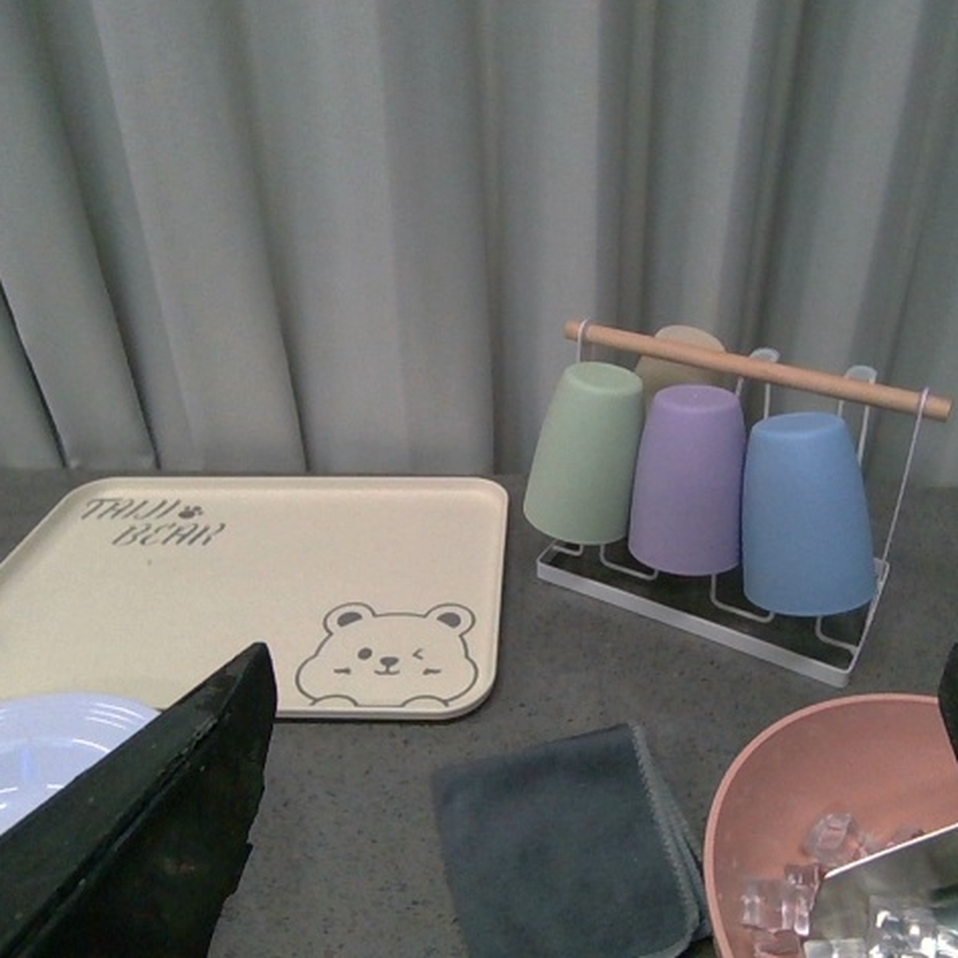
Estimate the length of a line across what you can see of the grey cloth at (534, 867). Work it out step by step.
Real size ≈ 12.2 cm
Opposite edges: (450, 888), (687, 831)
Size in the image = √((687 - 450)² + (888 - 831)²) = 244 px
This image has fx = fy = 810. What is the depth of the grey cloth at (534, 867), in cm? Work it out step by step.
Depth = focal length · real size / size in the image = 810 · 12.2 / 244 = 40.5 cm
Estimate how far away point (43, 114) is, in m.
0.596
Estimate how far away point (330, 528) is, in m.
0.672
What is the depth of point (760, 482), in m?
0.472
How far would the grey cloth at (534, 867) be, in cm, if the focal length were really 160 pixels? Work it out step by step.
Depth = focal length · real size / size in the image = 160 · 12.2 / 244 = 8.0 cm
